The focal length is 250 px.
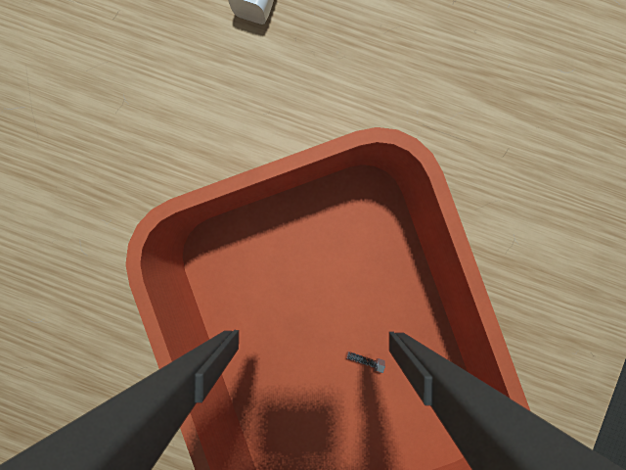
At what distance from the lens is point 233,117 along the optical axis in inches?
6.99

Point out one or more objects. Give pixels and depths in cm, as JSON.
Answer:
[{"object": "bolt", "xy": [368, 361], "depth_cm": 16.7}, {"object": "tray", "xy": [318, 300], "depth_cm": 17.3}]

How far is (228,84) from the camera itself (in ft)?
0.583

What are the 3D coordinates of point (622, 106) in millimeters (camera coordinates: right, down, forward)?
(214, -89, 174)

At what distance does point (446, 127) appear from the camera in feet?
0.577

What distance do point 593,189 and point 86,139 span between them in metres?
0.355

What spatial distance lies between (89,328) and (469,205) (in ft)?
0.917

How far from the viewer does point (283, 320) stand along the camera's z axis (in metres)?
0.174

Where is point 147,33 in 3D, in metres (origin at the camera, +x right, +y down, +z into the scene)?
(-0.117, -0.142, 0.178)

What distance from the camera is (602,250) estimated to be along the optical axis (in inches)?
6.86

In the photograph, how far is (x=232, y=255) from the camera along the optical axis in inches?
6.85

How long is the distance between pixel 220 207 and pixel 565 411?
0.885 ft

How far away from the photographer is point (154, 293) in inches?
5.39

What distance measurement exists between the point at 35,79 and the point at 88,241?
0.121m

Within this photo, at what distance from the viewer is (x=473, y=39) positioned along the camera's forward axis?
0.577ft
